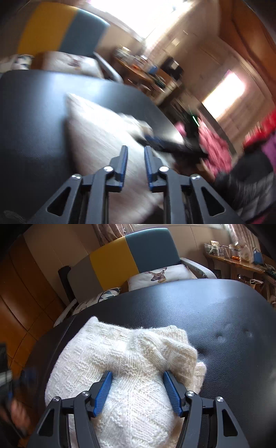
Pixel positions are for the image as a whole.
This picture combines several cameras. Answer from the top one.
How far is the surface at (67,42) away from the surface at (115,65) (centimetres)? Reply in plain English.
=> The distance separating the surface at (67,42) and the surface at (115,65) is roughly 90.9 centimetres.
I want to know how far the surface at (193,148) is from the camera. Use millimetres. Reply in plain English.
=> Seen from the camera, the surface at (193,148) lies at a depth of 193 millimetres.
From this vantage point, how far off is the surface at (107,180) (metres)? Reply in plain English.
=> From where the picture was taken, the surface at (107,180) is about 0.072 metres away.
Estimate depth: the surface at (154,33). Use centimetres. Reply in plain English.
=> From where the picture was taken, the surface at (154,33) is about 128.1 centimetres away.
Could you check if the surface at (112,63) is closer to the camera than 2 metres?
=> yes
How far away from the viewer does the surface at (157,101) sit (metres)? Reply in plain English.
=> The surface at (157,101) lies at roughly 2.548 metres from the camera.
